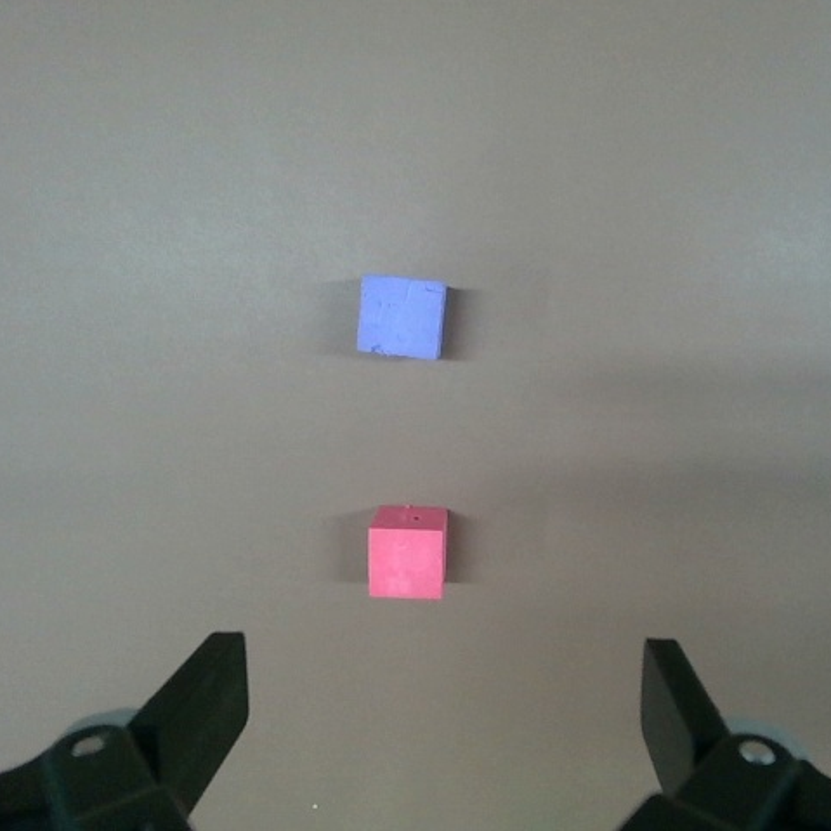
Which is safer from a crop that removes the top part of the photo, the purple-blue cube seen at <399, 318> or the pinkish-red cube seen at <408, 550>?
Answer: The pinkish-red cube.
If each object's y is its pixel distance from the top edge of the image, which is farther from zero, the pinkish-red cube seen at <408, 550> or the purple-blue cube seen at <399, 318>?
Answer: The pinkish-red cube.
